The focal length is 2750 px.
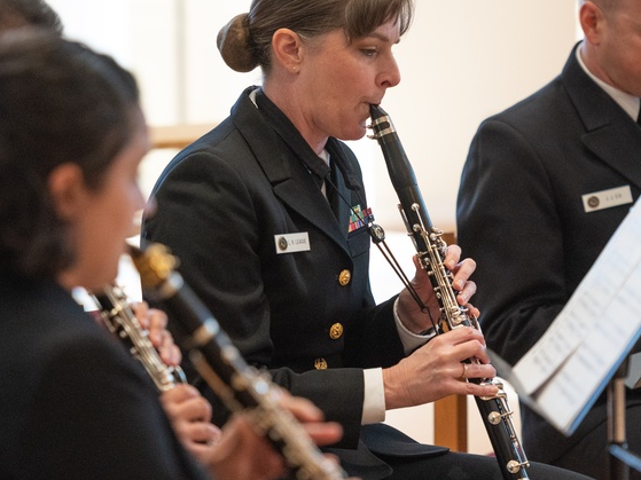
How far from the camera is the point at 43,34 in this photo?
2664mm

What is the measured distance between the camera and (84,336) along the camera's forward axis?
249 centimetres

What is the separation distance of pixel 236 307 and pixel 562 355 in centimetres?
74

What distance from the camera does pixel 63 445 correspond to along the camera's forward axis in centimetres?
243

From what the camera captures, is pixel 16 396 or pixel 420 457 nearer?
pixel 16 396

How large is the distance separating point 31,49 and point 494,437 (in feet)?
6.24

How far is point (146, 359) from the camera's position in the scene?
335 centimetres

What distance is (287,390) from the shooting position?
4148 mm

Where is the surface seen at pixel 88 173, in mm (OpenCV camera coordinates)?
(-216, -62, 2565)

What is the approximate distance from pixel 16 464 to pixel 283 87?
2.09m

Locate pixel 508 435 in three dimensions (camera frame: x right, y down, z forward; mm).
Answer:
(295, 308, 4312)

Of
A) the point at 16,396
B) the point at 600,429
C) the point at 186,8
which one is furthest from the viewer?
the point at 186,8

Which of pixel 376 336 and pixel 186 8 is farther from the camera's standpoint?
pixel 186 8

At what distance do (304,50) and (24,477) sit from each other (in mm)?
2052

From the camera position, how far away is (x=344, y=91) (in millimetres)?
4418

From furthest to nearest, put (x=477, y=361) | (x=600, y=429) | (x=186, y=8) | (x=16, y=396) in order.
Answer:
1. (x=186, y=8)
2. (x=600, y=429)
3. (x=477, y=361)
4. (x=16, y=396)

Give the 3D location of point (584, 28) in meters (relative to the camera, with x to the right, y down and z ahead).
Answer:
(0.53, -0.43, 5.56)

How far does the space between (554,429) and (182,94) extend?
7.98 m

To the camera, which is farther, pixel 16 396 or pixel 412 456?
pixel 412 456

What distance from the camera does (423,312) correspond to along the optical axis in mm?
4566

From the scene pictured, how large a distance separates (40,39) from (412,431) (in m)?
5.72

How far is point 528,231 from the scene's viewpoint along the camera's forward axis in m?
5.11

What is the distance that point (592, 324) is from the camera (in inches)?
136
